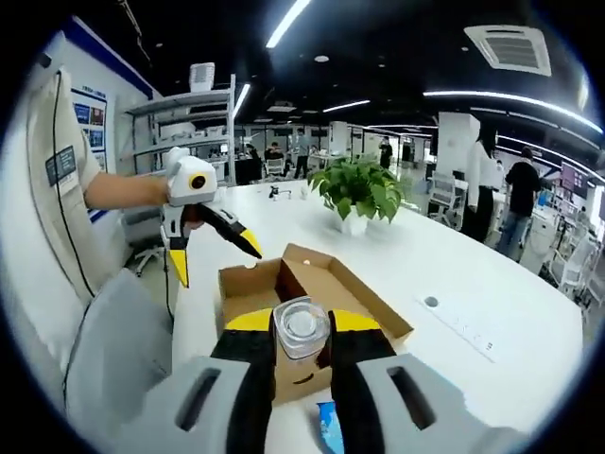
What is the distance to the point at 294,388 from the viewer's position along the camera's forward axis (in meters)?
0.191

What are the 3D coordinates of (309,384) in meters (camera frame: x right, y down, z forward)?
(0.008, 0.215, 0.202)

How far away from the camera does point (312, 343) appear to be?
92mm

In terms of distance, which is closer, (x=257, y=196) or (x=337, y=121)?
(x=257, y=196)

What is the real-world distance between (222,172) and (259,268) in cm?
215.8

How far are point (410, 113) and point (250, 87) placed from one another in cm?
450.7

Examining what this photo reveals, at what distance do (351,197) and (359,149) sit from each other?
5.832 metres

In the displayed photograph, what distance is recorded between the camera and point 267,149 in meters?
5.543

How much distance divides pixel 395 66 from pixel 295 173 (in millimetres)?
4120

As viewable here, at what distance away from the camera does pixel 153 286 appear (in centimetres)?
145.2

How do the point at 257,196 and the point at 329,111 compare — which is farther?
the point at 329,111

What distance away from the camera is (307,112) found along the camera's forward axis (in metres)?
5.497

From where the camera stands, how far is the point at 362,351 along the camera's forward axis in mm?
65

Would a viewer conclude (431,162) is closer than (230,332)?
No

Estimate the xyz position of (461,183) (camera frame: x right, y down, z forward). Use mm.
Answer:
(2533, -643, 2395)

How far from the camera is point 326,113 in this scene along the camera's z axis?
5579 mm

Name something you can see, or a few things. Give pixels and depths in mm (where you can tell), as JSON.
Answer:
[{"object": "potted green plant", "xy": [357, 187], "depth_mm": 673}, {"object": "box", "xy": [364, 301], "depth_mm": 411}, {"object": "blue pack", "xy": [327, 427]}]

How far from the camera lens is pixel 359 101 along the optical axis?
4536 millimetres
